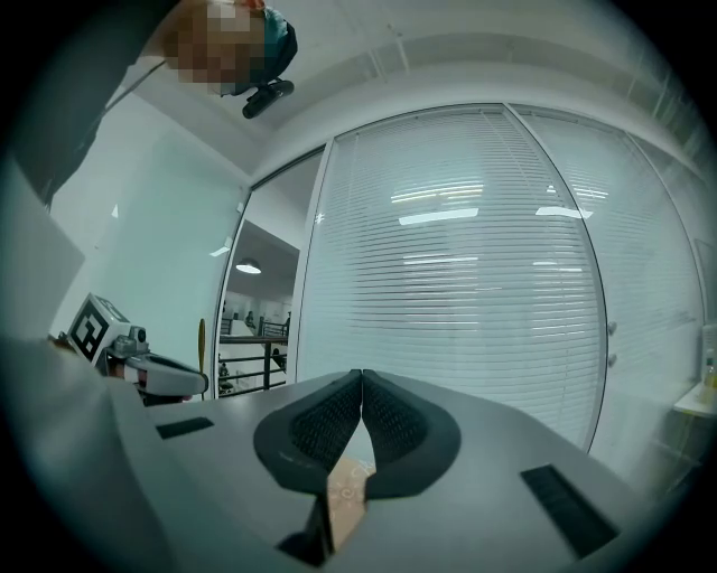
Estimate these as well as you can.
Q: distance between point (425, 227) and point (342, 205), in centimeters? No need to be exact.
39 centimeters.
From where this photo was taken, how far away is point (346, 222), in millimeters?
685 millimeters.
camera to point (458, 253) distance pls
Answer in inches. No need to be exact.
19 inches.
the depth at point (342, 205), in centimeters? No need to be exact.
72 centimeters.
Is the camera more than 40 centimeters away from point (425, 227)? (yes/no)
Yes.
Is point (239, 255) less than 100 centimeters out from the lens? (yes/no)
No.
